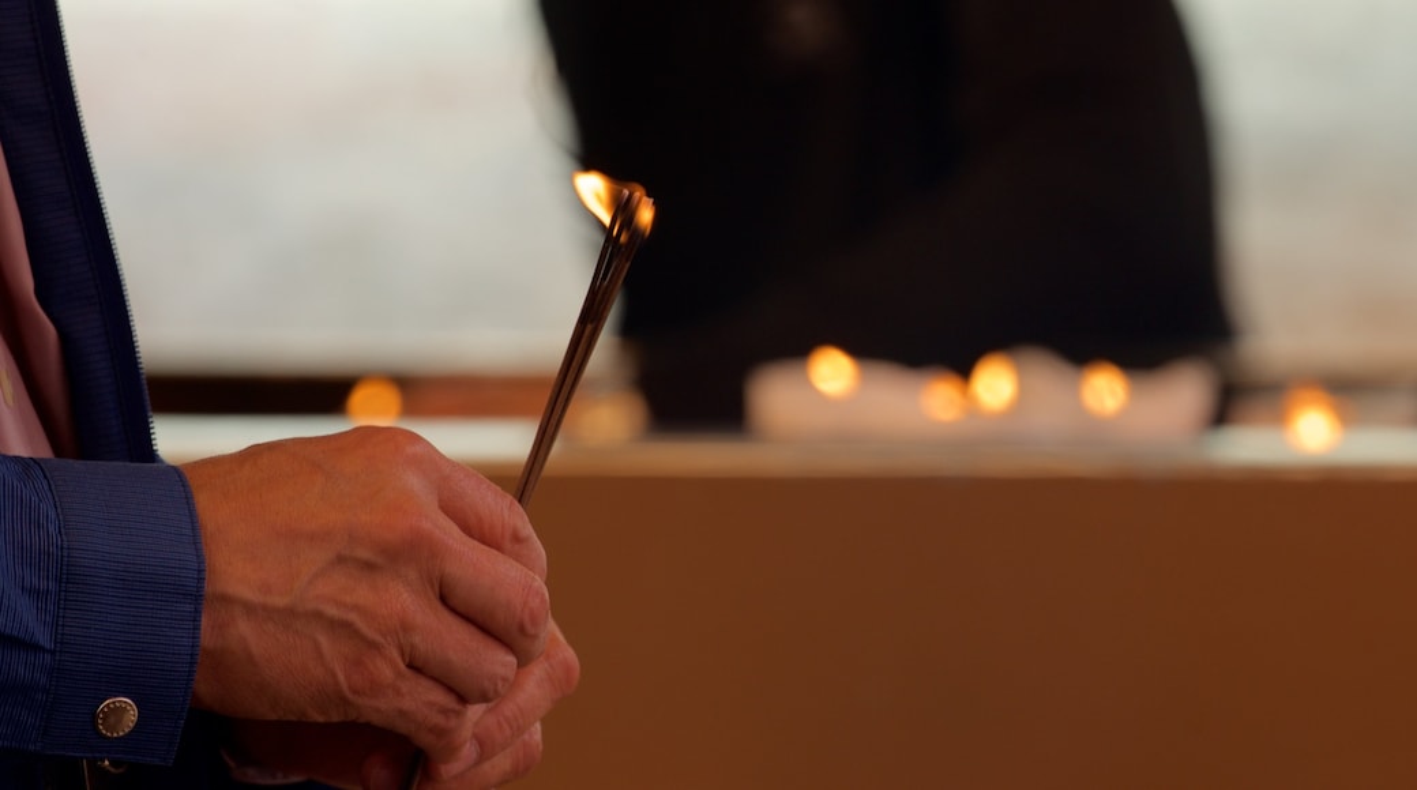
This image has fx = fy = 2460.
Input: What's the depth of the jacket cuff at x=123, y=609 in this frame (mm)?
Output: 805 millimeters
Input: Work out how far pixel x=51, y=318 is from the camera's viewpoint. Use mm.
Output: 915 millimeters
Input: Tell me the distance from the viewpoint to pixel x=423, y=658. Use mm.
Output: 844 millimeters
Input: Give the depth of pixel x=60, y=394 relative to the camera. Use mm.
Output: 925 millimeters
Input: How far from the camera would you say pixel x=25, y=229 is (mm)?
Output: 907 millimeters
